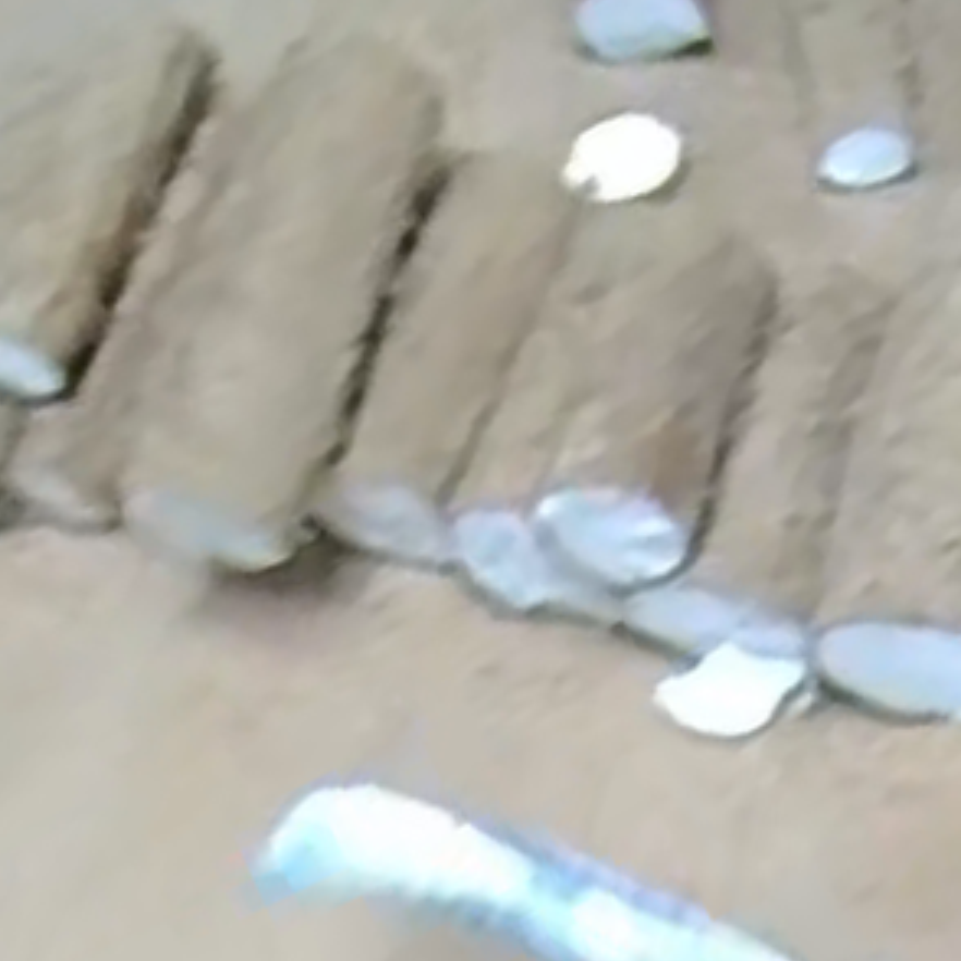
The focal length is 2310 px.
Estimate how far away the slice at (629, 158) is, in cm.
67.4
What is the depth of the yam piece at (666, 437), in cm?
55.5
